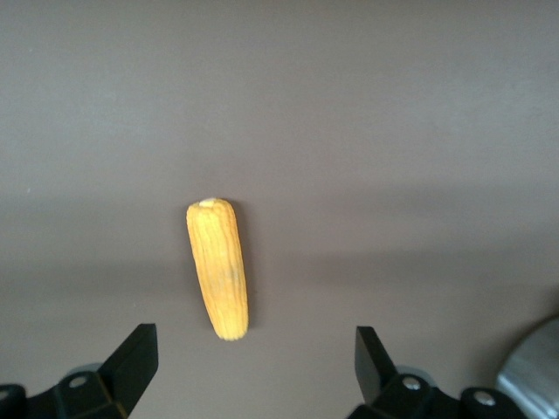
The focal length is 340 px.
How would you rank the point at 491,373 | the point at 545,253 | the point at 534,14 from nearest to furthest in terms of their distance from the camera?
1. the point at 534,14
2. the point at 545,253
3. the point at 491,373

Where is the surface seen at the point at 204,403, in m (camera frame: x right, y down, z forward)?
(-0.097, 0.244, 0.424)

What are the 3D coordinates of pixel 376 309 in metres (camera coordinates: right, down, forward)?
(0.112, 0.116, 0.397)

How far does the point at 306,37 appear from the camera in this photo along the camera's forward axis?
0.339 metres

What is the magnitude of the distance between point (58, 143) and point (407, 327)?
1.464 feet

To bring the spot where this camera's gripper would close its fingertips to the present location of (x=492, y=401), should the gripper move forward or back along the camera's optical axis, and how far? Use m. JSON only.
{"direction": "back", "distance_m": 0.071}

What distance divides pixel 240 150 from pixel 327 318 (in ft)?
0.718

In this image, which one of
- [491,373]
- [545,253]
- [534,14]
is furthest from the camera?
[491,373]

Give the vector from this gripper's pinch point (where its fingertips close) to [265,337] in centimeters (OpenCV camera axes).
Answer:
(-0.8, 9.2, 24.1)

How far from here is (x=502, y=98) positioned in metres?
0.349

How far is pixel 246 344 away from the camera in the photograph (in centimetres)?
40.7

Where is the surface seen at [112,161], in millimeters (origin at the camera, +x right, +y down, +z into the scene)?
(-184, -54, 365)

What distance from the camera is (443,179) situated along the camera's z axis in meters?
0.366

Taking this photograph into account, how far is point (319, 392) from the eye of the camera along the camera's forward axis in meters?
0.419

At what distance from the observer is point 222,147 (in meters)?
0.361

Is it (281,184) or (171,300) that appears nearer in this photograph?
(281,184)

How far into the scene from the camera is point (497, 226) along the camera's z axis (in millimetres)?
376

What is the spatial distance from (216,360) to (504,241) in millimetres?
366

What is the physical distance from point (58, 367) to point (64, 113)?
12.04 inches

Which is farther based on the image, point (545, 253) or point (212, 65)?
point (545, 253)

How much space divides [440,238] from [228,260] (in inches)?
9.32

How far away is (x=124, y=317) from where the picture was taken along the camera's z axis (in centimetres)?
40.1

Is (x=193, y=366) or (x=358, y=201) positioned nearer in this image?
(x=358, y=201)

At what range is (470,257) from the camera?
383mm

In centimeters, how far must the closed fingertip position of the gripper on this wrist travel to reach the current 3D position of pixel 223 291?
19.1

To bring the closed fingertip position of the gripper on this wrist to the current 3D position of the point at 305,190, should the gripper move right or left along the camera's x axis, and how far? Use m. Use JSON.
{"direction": "right", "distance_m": 0.036}

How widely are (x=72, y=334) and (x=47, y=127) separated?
24.5 centimetres
